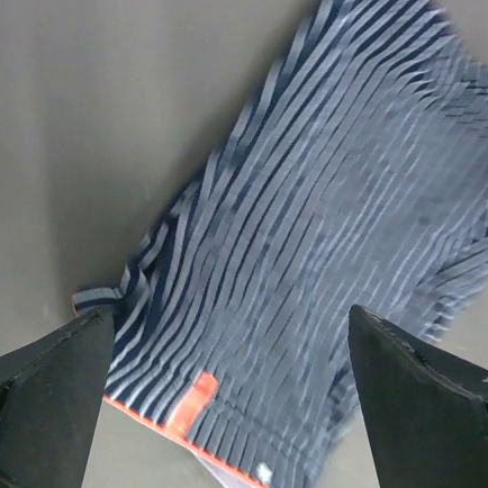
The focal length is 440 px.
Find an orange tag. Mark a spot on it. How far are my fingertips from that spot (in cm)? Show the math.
Where the fingertips would meet: at (228, 318), depth ≈ 14.9 cm
Orange tag: at (199, 395), depth ≈ 19.8 cm
Ahead = object depth − fingertip depth = 19.8 − 14.9 = 4.9 cm
Right of the fingertips ≈ -1.3 cm
Down from the fingertips ≈ 4.1 cm
Distance = √(ahead² + right² + down²) = √(4.9² + (-1.3)² + 4.1²) = 6.5 cm
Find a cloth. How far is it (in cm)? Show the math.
Pixel: (373, 181)
Opposite edges: (163, 432), (472, 60)
Size in pixels = √((472 − 163)² + (432 − 60)²) = 484 px
Actual size ≈ 24.8 cm
Depth = focal length × actual size / size in pixels = 440 × 24.8 / 484 = 22.5 cm
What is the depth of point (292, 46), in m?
0.191
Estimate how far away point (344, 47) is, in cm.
20.0
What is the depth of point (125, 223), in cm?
17.9
